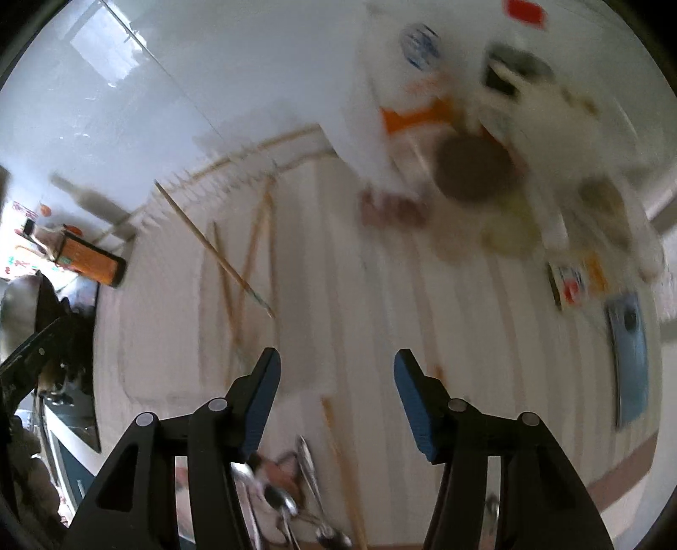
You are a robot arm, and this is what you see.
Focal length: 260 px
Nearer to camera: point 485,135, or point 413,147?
point 485,135
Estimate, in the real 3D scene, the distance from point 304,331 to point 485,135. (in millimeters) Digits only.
242
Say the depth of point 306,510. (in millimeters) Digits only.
198
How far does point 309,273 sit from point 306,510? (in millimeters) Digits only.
260
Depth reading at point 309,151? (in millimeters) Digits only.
318
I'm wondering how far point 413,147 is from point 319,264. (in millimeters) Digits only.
153
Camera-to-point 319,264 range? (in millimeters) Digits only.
279
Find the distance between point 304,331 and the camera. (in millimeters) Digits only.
264
